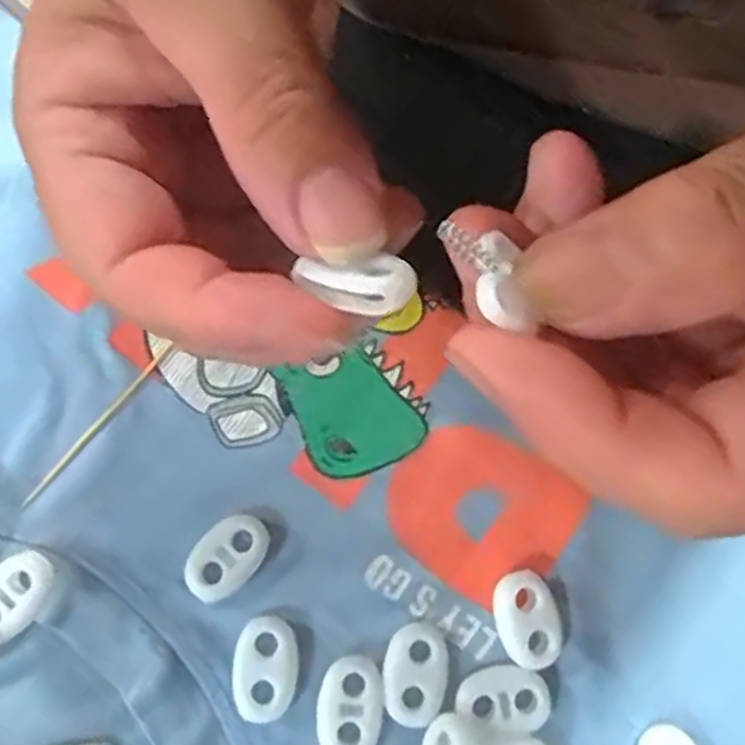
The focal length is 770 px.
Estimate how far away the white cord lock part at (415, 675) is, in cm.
18.4
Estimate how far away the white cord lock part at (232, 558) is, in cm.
19.2
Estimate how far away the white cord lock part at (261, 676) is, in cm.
18.3
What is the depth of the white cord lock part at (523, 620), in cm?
18.8
